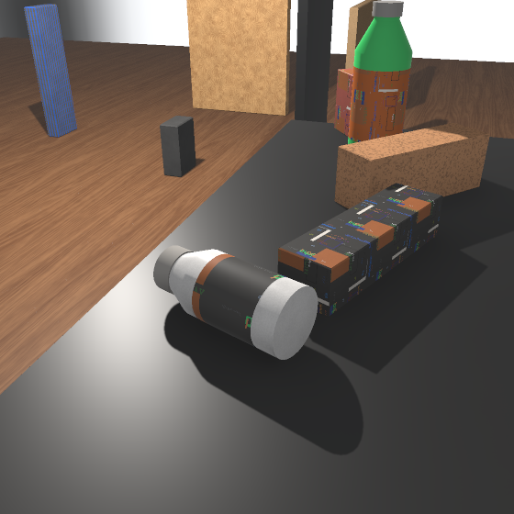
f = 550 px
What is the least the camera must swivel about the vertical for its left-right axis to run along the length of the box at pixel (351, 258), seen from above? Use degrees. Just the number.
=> 48
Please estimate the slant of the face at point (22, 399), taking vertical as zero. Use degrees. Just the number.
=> 90
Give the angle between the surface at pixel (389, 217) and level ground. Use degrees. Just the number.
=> 0
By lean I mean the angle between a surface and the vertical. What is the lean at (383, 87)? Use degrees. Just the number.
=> 0
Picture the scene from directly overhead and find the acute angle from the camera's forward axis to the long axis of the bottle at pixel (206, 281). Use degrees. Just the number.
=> 51
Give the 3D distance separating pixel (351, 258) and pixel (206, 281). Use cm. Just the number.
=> 9
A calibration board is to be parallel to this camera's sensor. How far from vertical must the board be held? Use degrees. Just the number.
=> 29
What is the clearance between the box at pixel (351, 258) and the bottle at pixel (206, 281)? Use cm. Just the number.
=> 2
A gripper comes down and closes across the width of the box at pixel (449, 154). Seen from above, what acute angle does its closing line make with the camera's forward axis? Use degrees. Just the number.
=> 30
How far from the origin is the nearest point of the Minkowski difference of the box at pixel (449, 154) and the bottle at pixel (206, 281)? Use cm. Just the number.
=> 16
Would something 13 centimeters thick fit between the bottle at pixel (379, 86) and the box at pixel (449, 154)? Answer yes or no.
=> no
